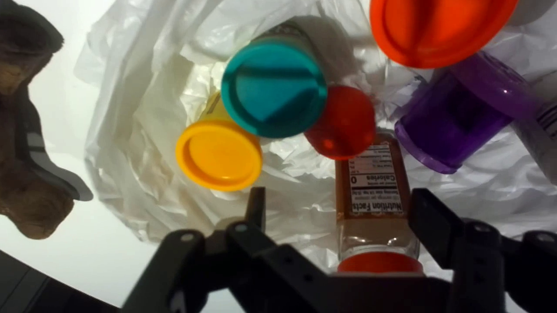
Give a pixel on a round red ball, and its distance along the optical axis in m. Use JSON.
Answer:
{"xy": [343, 121], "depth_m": 0.171}

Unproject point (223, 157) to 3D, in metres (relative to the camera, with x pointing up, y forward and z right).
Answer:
(0.001, 0.189, -0.034)

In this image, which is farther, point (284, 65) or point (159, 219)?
point (159, 219)

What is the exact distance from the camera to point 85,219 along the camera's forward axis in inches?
13.68

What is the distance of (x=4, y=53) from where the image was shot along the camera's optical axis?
7.27 inches

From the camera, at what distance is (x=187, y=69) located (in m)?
0.195

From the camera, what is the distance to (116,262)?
40.9 cm

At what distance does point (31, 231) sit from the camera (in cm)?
26.8

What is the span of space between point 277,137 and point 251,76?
0.115ft

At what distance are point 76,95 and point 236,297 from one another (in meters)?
0.203

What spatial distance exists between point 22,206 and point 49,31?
14.7 centimetres

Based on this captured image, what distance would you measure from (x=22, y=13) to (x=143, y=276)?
19.4 cm

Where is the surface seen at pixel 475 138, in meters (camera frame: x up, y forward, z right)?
(0.011, 0.169, 0.103)

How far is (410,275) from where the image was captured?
98mm

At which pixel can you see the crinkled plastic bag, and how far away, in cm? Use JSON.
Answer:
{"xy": [148, 113], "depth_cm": 18.6}

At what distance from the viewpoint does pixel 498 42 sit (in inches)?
6.82

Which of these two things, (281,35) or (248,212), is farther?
(281,35)

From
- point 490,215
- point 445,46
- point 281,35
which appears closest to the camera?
point 445,46

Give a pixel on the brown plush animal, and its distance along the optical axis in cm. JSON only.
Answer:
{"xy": [28, 197], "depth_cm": 26.1}

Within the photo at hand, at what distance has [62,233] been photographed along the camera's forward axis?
1.223 ft
